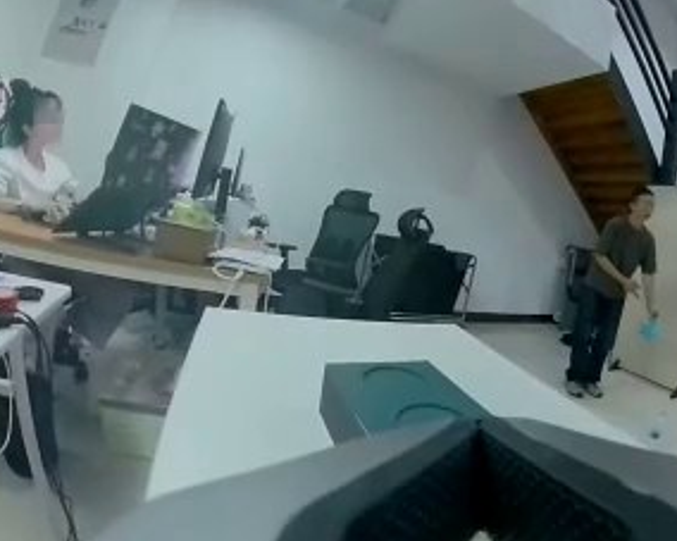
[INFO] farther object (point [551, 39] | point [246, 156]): Point [246, 156]
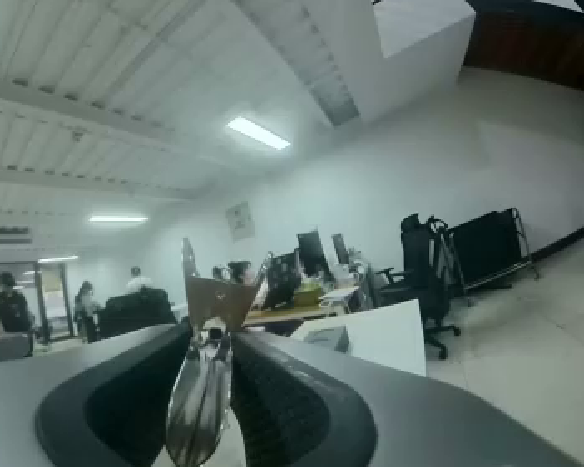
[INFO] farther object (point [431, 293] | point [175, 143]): Point [175, 143]
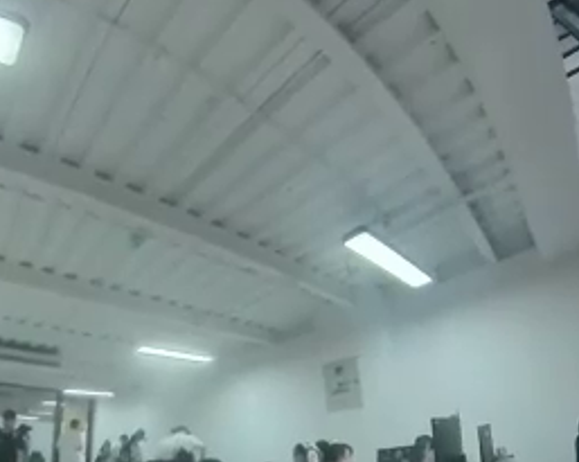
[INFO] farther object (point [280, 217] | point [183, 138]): Point [280, 217]
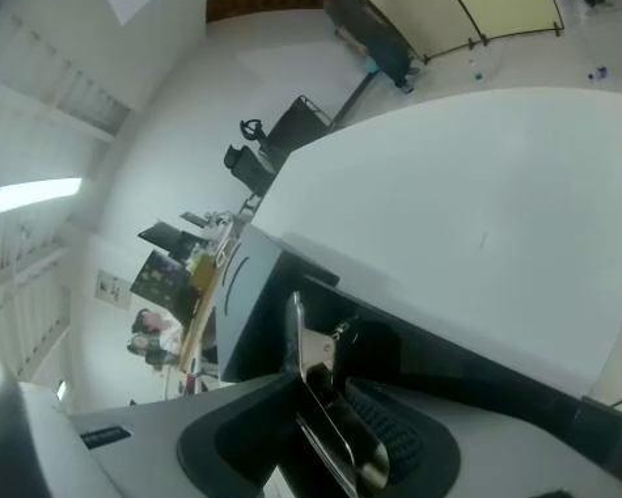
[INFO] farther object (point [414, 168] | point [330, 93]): Point [330, 93]
